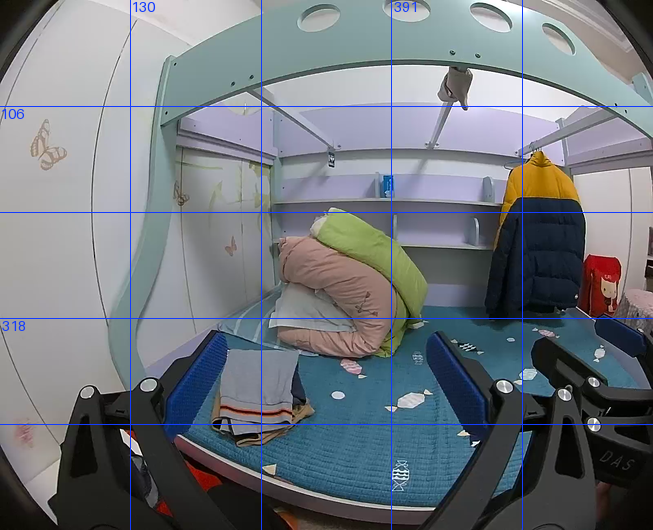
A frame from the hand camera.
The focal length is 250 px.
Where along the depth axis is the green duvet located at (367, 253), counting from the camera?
1.042 meters
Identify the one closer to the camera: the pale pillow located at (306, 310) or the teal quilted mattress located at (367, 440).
the teal quilted mattress
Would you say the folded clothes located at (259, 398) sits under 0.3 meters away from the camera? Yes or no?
no
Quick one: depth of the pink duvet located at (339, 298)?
0.977 meters
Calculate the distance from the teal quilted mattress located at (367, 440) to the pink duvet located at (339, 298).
0.555 meters
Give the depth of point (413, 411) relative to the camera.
0.642 meters
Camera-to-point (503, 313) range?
1.019 meters
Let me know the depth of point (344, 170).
1.446 meters
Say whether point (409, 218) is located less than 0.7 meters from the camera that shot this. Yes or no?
no
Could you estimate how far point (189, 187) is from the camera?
0.896 meters
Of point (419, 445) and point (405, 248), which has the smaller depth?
point (419, 445)
